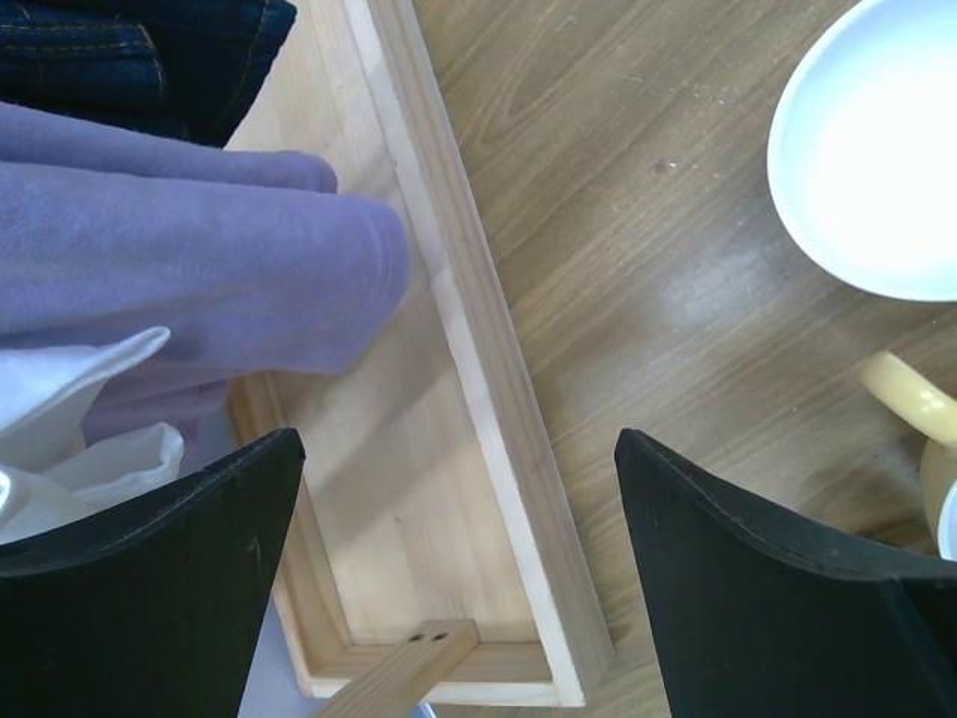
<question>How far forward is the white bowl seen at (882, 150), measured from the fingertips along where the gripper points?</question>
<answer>around 15 centimeters</answer>
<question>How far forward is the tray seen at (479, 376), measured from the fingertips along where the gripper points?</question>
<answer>around 12 centimeters</answer>
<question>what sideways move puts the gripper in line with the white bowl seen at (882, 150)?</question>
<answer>right 18 centimeters</answer>
